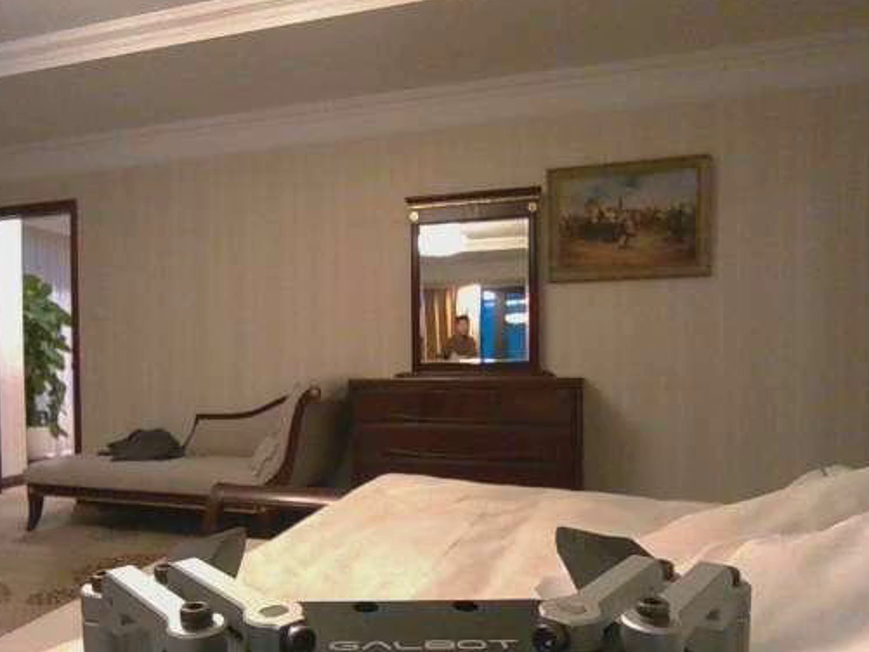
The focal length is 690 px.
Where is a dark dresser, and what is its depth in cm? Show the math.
Position in the image: (491, 429)
Edges: (352, 432), (580, 432)
Size in the image = 580 − 352 = 228 px
Real size ≈ 108.9 cm
Depth = focal length × real size ÷ size in the image = 690 × 108.9 ÷ 228 = 329.6 cm
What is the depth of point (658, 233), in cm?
339.6
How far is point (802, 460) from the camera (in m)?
3.222
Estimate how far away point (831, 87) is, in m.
3.147
